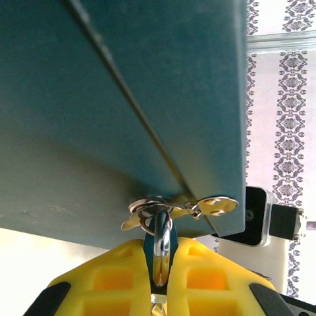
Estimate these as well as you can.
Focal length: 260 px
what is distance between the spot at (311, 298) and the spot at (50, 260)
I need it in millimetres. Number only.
653
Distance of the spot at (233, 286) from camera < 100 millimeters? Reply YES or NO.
YES
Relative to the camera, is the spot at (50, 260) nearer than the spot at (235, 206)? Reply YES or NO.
NO
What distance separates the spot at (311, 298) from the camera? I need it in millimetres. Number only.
589
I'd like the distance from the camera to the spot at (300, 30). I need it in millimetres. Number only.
703
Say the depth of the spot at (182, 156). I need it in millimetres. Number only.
62
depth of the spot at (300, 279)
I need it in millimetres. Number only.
603
